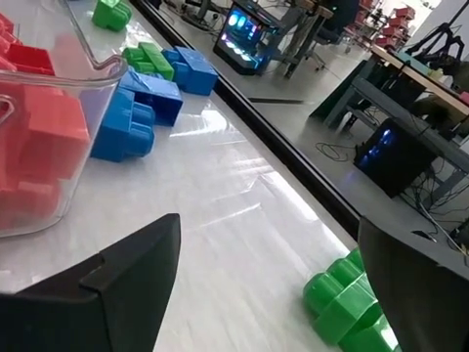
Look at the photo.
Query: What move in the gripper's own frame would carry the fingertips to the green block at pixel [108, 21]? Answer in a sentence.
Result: Travel 20cm left, 10cm up and 39cm forward.
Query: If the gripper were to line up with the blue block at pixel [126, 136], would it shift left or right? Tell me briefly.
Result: From what I can see, left.
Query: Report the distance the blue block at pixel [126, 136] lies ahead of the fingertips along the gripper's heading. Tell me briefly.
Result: Approximately 14cm.
